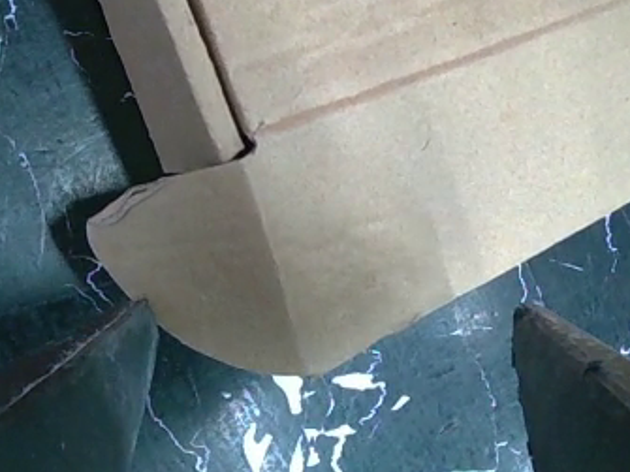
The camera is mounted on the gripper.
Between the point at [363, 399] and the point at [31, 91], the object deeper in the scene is the point at [363, 399].
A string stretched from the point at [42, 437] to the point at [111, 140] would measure 94 millimetres.
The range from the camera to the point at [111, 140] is 177 millimetres.
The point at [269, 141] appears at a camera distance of 137 millimetres.
